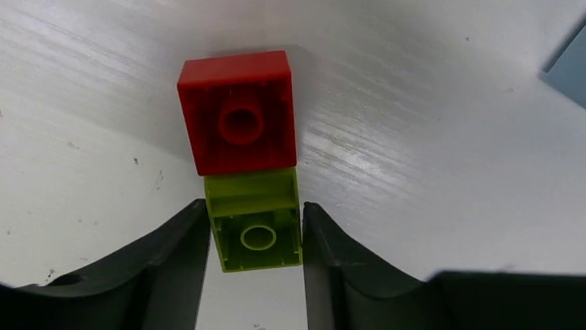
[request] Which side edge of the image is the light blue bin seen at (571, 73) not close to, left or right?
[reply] left
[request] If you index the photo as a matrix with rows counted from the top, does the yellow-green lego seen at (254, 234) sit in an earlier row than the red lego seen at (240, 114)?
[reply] no
